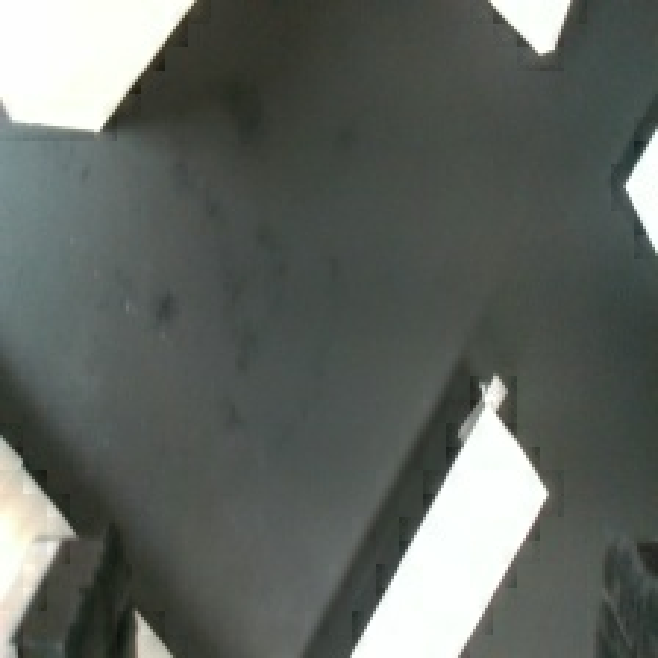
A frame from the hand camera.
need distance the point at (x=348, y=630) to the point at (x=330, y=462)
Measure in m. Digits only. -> 0.049
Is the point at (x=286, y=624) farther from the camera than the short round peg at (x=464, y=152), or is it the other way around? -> not in this picture
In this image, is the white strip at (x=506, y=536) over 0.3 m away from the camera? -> nope
